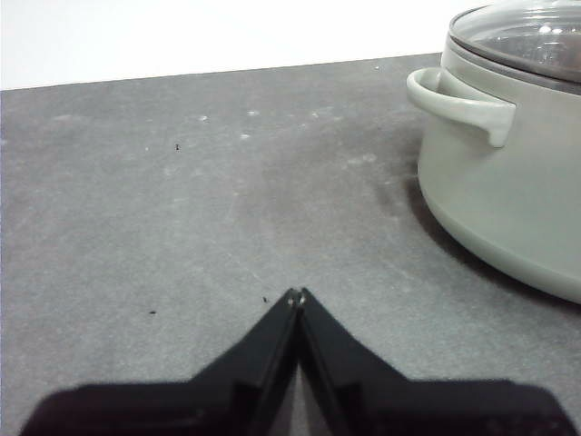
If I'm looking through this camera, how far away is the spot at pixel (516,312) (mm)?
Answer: About 257 millimeters.
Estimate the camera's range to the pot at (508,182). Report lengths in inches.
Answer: 9.2 inches, roughly.
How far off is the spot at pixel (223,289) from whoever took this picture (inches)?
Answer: It's 11.0 inches away.
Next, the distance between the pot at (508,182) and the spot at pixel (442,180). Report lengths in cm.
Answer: Straight line: 5.5 centimeters.
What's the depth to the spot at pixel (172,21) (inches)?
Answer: It's roughly 25.1 inches from the lens.
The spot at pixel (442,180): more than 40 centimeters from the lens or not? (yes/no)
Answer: no
